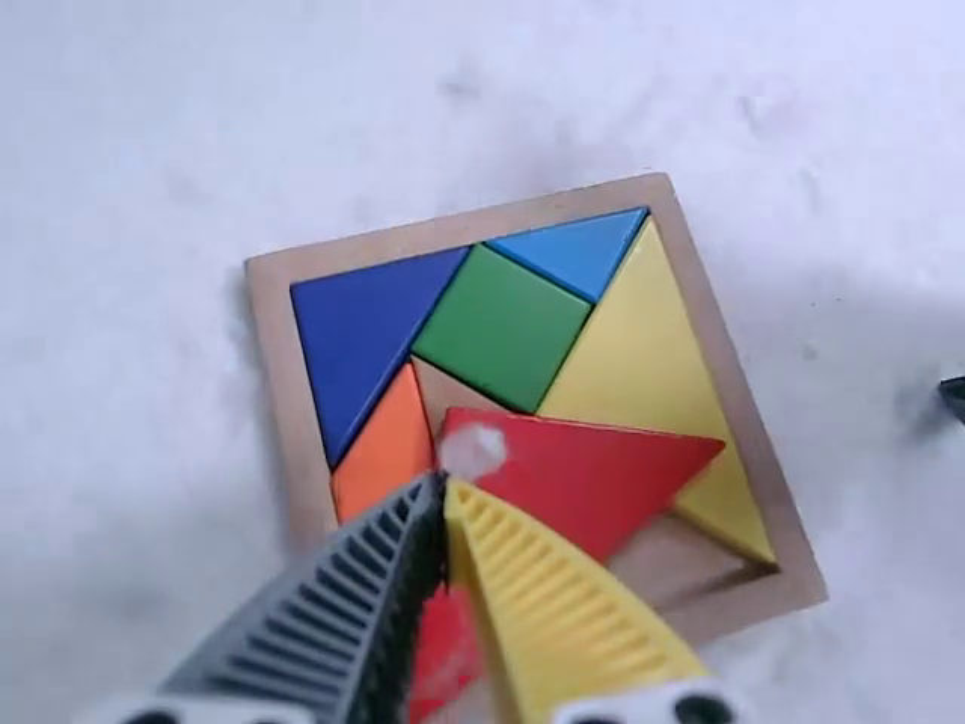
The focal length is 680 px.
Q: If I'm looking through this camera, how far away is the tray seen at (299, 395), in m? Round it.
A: Roughly 0.17 metres from the viewpoint.
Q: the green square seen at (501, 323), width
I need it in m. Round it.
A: I'd put it at 0.04 metres.
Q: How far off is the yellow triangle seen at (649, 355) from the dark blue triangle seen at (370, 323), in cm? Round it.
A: Around 7 centimetres, point to point.
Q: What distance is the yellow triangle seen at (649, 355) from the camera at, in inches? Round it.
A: Roughly 7 inches.
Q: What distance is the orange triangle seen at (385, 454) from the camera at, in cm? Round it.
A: The depth is 17 centimetres.
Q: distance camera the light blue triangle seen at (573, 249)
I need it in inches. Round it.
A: About 7 inches from the camera.
